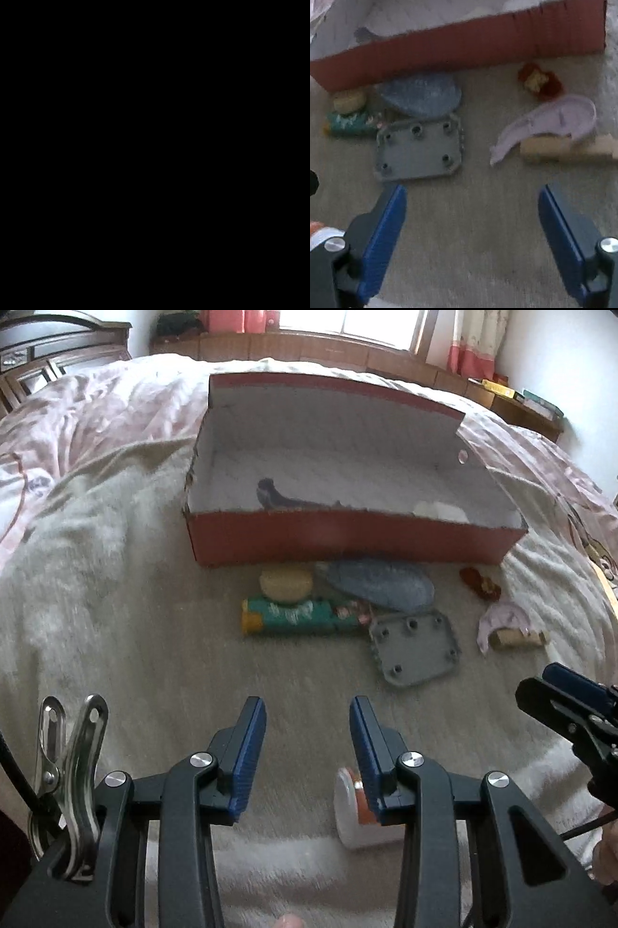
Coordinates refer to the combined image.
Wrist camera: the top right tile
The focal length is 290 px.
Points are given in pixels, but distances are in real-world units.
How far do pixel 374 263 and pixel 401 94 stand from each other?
0.16 metres

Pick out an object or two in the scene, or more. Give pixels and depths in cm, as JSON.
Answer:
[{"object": "lilac scoop", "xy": [552, 121], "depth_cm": 16.7}]

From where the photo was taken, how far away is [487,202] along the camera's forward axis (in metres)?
0.17

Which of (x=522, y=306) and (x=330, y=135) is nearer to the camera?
(x=522, y=306)

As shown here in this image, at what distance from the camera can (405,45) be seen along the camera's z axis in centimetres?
19.9

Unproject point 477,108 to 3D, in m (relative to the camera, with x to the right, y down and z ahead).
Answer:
(0.009, -0.032, 0.200)

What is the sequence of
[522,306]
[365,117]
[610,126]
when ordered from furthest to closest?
[365,117] → [610,126] → [522,306]

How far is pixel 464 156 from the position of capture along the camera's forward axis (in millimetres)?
186

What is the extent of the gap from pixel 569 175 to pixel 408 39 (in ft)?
0.48

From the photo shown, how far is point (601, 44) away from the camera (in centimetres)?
17.7

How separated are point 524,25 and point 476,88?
0.06m

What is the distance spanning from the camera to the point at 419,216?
17.8 cm

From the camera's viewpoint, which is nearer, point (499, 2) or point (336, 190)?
point (336, 190)

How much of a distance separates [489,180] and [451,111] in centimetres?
6.1

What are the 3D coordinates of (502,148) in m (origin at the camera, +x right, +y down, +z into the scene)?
(0.024, -0.003, 0.174)

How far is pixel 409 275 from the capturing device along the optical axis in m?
0.16

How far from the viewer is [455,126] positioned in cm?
19.4

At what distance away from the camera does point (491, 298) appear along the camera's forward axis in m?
0.14
